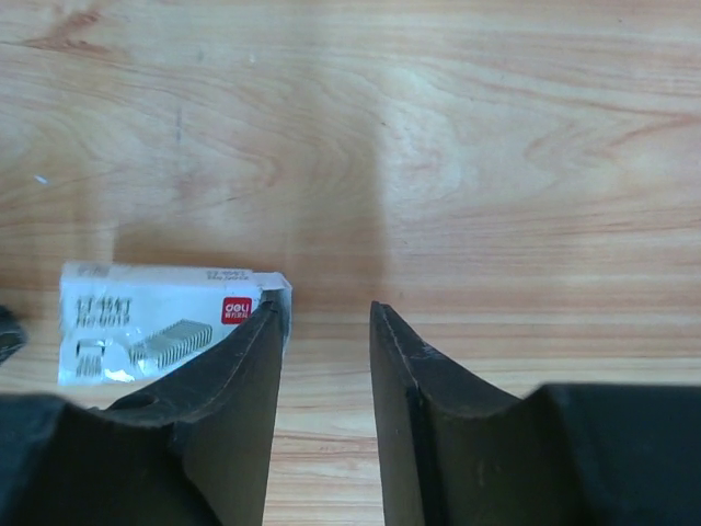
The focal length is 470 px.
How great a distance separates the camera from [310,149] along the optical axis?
14.3cm

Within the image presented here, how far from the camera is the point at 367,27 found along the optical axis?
0.134m

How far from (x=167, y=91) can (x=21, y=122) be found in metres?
0.045

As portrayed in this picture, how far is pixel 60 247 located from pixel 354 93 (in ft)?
0.346

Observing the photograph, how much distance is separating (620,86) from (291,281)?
117 millimetres

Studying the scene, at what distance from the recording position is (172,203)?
14.5 cm

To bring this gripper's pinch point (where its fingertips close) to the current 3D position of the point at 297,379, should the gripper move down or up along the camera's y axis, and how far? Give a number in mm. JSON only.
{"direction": "down", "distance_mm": 24}

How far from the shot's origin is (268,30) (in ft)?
0.434

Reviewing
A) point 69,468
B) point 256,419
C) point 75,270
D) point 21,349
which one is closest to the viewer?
point 69,468

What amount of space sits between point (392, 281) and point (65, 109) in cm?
11.4

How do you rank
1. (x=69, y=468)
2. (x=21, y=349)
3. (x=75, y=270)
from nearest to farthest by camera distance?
(x=69, y=468) < (x=75, y=270) < (x=21, y=349)

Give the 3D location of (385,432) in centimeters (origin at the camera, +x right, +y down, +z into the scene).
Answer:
(0.8, 4.2, 11.7)

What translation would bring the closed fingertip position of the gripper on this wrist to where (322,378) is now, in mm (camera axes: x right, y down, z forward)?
(4, 24, 19)

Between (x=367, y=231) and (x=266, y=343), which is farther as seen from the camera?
(x=367, y=231)

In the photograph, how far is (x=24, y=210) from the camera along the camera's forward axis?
14.2 cm

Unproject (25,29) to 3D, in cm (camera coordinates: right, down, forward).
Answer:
(-9.2, -6.6, 12.7)

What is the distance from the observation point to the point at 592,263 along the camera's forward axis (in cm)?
16.1

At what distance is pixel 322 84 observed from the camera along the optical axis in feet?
0.452

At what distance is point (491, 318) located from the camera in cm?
16.5

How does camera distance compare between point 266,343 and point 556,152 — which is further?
point 556,152

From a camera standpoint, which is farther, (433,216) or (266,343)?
(433,216)

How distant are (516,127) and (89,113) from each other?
12.9cm

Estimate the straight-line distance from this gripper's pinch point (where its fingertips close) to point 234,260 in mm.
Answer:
30

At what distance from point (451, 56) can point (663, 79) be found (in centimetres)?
6.5

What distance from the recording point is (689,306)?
0.554 ft

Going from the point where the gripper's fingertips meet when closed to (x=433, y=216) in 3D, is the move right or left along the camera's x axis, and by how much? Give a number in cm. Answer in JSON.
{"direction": "right", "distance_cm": 4.0}

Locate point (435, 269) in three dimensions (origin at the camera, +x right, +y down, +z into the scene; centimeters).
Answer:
(2.8, 0.2, 15.8)
